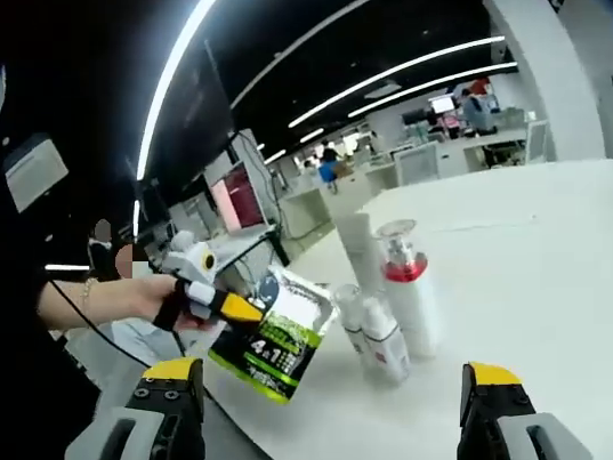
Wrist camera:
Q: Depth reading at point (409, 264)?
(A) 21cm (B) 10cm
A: A
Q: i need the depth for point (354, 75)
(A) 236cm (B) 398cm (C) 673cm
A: B
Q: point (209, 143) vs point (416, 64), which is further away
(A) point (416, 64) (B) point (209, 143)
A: A
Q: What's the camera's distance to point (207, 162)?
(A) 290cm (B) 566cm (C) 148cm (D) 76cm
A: D
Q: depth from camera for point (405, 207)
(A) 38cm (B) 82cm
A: B
